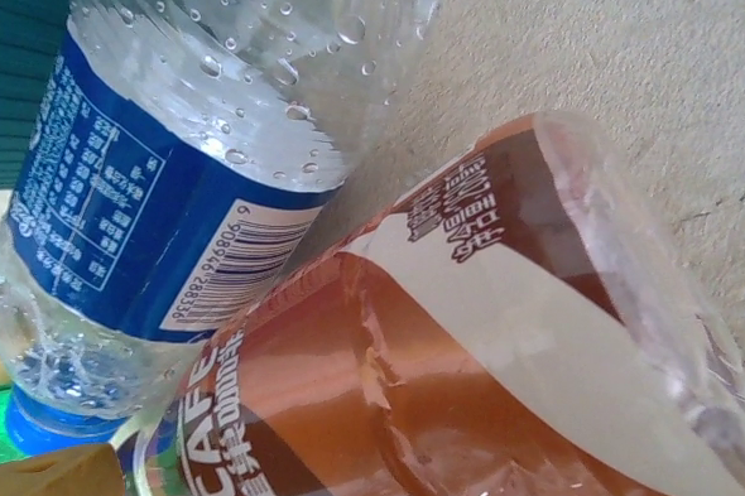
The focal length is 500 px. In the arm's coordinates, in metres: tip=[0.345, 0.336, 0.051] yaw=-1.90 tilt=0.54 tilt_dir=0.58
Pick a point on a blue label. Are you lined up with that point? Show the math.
Blue label: at (135, 229)
Going straight down, the gripper lands at: (368, 469)
Offset right in the image: about -0.033 m
Offset up in the image: about 0.045 m
Image right, in the arm's axes = (cos(yaw), sin(yaw)) = (cos(-1.90), sin(-1.90)) = (-0.323, -0.946)
Image up, in the arm's axes = (-sin(yaw), cos(yaw)) = (0.946, -0.323)
Move = offset right * image right + offset up * image up = -0.033 * (-0.323, -0.946) + 0.045 * (0.946, -0.323) = (0.053, 0.017) m
New position = tip + move = (0.345, 0.336) + (0.053, 0.017) = (0.398, 0.353) m
Length of the move = sqrt(0.053^2 + 0.017^2) = 0.056 m
Lined up (within 0.02 m)? 0.056 >= 0.02, so no
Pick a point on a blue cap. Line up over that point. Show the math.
Blue cap: at (37, 428)
Going straight down, the gripper lands at: (368, 469)
Offset right in the image: about -0.090 m
Offset up in the image: about -0.006 m, after correcting for the viewing angle (in raw pixels, the point is above the landing spot)
Image right, in the arm's axes = (cos(yaw), sin(yaw)) = (cos(-1.90), sin(-1.90)) = (-0.323, -0.946)
Image up, in the arm's axes = (-sin(yaw), cos(yaw)) = (0.946, -0.323)
Move = offset right * image right + offset up * image up = -0.090 * (-0.323, -0.946) + (-0.006) * (0.946, -0.323) = (0.023, 0.087) m
New position = tip + move = (0.345, 0.336) + (0.023, 0.087) = (0.368, 0.423) m
Length of the move = sqrt(0.023^2 + 0.087^2) = 0.090 m
Lined up to begin with (within 0.02 m)? 0.090 >= 0.02, so no
